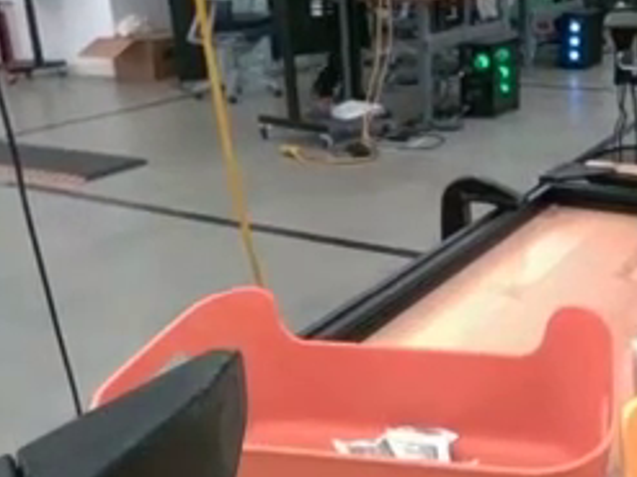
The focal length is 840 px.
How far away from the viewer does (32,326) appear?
2.37 m

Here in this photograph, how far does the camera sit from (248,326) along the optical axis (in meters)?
0.43

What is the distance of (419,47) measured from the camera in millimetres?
3722

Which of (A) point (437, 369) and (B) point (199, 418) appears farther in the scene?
(A) point (437, 369)

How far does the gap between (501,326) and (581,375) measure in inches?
7.02

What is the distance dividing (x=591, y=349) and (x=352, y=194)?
8.997 ft

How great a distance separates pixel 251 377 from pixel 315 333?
9.7cm

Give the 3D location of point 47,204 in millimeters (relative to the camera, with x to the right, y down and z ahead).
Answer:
(-991, -127, 3305)

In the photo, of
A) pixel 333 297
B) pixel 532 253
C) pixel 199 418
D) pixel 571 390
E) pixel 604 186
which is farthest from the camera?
pixel 333 297

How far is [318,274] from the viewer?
2469mm

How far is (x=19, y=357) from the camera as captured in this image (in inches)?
87.25

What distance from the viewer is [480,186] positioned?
0.75 m

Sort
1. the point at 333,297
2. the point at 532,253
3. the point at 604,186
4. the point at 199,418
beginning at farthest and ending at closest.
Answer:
1. the point at 333,297
2. the point at 604,186
3. the point at 532,253
4. the point at 199,418

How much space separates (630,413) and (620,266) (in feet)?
1.17

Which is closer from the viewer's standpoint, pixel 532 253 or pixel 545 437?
pixel 545 437

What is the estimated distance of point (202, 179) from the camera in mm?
3445

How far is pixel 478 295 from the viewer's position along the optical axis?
2.023 ft

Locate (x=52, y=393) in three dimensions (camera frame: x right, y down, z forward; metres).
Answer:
(-0.596, 0.354, 2.028)

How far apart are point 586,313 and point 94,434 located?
0.34m

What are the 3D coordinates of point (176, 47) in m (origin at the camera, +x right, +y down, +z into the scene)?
(-0.768, -1.070, 4.832)

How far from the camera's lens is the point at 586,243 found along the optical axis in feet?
2.27

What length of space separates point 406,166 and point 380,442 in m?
3.06
